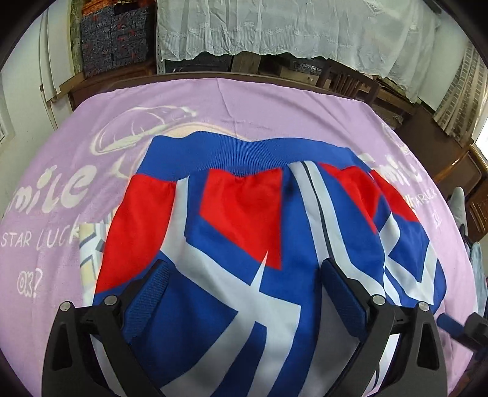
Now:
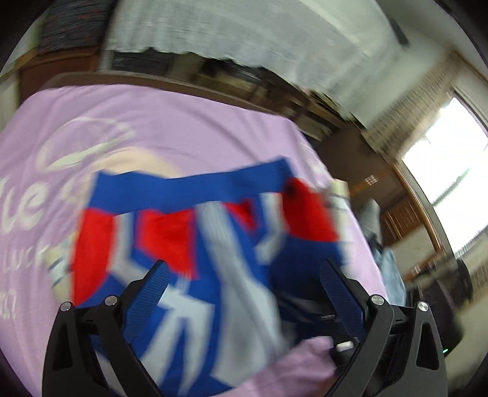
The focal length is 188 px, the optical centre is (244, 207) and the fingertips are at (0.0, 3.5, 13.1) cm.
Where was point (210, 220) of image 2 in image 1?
[299, 184]
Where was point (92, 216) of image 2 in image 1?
[140, 183]
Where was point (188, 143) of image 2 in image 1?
[263, 119]
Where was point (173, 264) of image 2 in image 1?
[244, 244]
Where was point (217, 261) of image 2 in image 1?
[310, 240]
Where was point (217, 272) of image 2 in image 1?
[308, 255]
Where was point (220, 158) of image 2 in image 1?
[301, 131]
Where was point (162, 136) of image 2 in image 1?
[232, 114]
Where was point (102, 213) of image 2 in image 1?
[154, 180]
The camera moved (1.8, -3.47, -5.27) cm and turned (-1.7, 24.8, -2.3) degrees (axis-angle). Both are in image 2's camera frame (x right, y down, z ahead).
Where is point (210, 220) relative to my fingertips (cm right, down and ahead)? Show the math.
Match in image 1: (299, 184)
Lens distortion: small
Without the rotation = (299, 184) rotated by (1.7, -24.8, 2.3) degrees = (217, 180)
Disparity in y = 180 - 220 = -40 px
Pixels from centre = 180 - 207 = -27 px
Depth = (focal length * move down - pixels from centre * move ahead) / disparity = (188 * (-3.47) - (-27) * (-5.27)) / (-40) = (-652.36 - 142.29) / (-40) = -794.65 / (-40) = 19.9 cm
Right of the camera = (x - centre x) * depth / focal length = (210 - 244) * 19.9 / 188 = -3.6 cm
Down from the camera = (y - centre y) * depth / focal length = (220 - 207) * 19.9 / 188 = 1.4 cm
Offset = (right, down, depth) - fingertips = (-3.6, 1.4, 19.9) - (0.0, 3.5, 13.1) = (-3.6, -2.1, 6.8) cm
Would the fingertips close on that exact spot? no
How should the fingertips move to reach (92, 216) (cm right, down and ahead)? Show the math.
Match in image 1: (140, 183)
Lens distortion: too large to triangulate
Depth by eye: about 13.7 cm
Right of the camera: about -14.8 cm
Down from the camera: about 0.8 cm
Offset = (right, down, depth) - fingertips = (-14.8, 0.8, 13.7) - (0.0, 3.5, 13.1) = (-14.8, -2.7, 0.6) cm
Would the fingertips close on that exact spot? no
